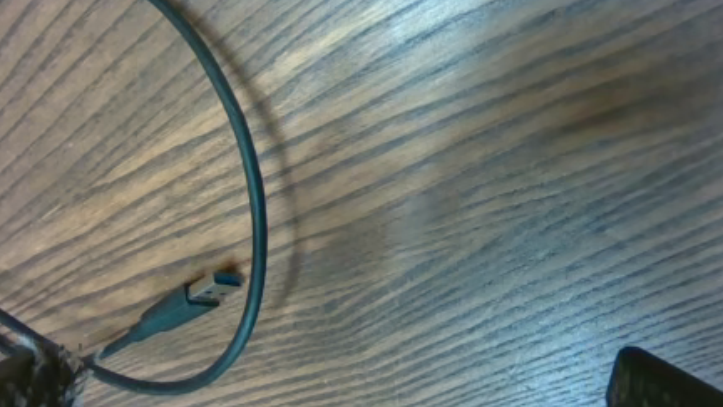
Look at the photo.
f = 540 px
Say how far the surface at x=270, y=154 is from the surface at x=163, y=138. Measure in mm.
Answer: Looks like 39 mm.
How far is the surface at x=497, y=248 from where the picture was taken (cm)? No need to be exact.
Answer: Roughly 15 cm.
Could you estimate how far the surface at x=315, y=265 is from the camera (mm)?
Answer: Roughly 174 mm.
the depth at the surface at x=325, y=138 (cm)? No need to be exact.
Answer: That's 16 cm.
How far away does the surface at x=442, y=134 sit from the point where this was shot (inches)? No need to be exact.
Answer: About 6 in.
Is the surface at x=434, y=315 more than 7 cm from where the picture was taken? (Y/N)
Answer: Y.
